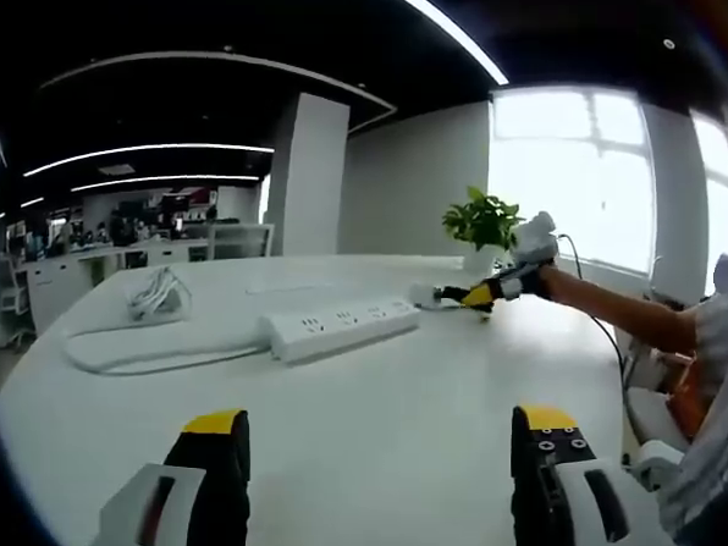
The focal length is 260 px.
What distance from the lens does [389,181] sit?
3.19 m

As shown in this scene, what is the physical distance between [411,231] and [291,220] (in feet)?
4.53

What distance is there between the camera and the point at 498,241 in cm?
92.7

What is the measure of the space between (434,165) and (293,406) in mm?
2979

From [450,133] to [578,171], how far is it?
1.46 m

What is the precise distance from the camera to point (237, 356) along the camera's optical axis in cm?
23.6

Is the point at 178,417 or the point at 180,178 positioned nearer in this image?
the point at 178,417

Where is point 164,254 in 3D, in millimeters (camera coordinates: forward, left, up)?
(1688, 1664, 191)

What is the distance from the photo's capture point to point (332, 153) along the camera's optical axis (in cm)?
298.7

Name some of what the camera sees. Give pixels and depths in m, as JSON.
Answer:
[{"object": "power strip", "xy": [342, 329], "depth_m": 0.273}, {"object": "potted plant", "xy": [485, 222], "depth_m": 0.942}, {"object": "wide white desk", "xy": [375, 436], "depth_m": 0.147}]

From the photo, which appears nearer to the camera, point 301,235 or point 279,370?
point 279,370

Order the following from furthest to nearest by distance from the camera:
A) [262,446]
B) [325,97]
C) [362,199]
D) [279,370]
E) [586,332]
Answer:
[362,199], [325,97], [586,332], [279,370], [262,446]

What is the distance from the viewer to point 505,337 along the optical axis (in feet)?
1.09

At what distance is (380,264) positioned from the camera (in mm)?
994

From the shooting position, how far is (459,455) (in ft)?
0.42

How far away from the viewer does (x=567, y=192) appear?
172.5 cm

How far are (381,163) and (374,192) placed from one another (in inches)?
16.56

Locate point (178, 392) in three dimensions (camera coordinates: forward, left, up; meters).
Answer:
(0.157, 0.155, -0.094)
